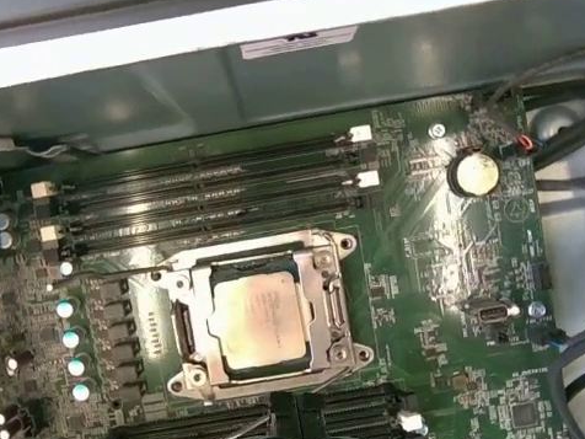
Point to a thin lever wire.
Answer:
(237, 435)

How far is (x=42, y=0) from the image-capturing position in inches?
3.28

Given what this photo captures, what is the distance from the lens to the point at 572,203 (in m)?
0.260

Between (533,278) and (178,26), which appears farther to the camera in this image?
(533,278)

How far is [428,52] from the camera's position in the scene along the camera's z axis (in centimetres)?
16.3

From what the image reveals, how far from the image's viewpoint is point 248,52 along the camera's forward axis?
0.129 meters

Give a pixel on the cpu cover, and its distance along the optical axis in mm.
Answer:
[337, 294], 234 mm

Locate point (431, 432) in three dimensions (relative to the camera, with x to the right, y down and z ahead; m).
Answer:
(0.069, 0.106, 0.245)

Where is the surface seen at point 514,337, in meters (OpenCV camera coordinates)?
(0.110, 0.058, 0.246)

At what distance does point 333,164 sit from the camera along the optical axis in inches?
9.19

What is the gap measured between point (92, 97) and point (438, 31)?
0.106 m

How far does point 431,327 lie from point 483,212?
2.43 inches

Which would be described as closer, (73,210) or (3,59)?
(3,59)

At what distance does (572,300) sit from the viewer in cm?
26.0

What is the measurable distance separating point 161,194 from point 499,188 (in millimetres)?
164

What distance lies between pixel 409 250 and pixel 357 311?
40 mm

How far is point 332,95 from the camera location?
7.76 inches

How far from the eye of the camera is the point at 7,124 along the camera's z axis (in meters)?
0.169
